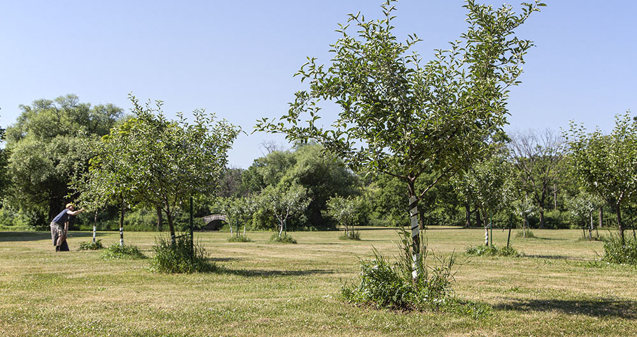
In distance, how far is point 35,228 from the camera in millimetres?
48656

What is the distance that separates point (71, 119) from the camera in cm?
5041

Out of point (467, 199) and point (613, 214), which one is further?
point (613, 214)

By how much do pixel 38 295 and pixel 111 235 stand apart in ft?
106

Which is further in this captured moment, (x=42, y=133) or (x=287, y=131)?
(x=42, y=133)

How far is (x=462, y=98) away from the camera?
780 cm

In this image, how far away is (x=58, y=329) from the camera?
6578 millimetres

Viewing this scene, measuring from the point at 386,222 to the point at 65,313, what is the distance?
64850 millimetres

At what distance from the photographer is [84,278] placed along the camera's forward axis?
1218 centimetres

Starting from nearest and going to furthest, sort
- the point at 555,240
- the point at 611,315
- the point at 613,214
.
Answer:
the point at 611,315
the point at 555,240
the point at 613,214

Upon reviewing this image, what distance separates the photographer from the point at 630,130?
16.5m

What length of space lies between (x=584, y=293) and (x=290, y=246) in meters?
18.9

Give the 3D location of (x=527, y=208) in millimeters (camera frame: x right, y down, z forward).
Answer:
(17829, 3403, 43094)

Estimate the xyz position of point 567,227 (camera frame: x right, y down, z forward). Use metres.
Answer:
(28.84, 6.81, 58.31)

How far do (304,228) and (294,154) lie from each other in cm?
1164

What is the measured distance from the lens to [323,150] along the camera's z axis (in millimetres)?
8430

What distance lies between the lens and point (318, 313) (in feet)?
25.3

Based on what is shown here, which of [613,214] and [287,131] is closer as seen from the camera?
[287,131]

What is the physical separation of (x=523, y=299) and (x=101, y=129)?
163 ft

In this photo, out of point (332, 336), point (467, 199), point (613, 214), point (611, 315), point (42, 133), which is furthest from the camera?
point (613, 214)

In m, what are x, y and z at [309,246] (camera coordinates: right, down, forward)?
(-0.49, 4.37, 28.48)

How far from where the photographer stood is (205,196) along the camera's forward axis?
14328 millimetres

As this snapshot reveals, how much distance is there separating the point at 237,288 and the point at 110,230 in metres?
45.6
